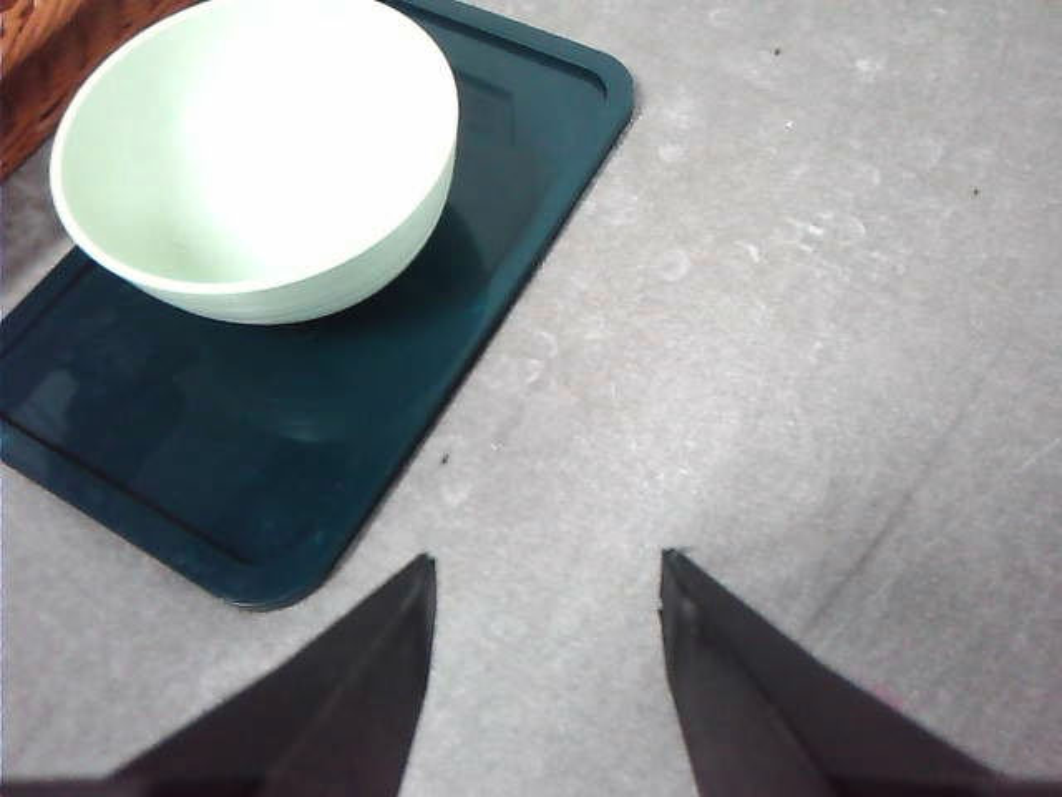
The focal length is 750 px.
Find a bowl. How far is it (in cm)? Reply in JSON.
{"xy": [258, 158], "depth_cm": 29.8}
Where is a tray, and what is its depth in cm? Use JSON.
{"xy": [201, 482], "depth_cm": 25.7}
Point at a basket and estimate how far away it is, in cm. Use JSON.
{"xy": [50, 50], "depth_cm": 30.2}
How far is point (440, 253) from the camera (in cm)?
29.6
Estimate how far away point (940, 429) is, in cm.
26.3
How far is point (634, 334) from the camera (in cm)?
28.1
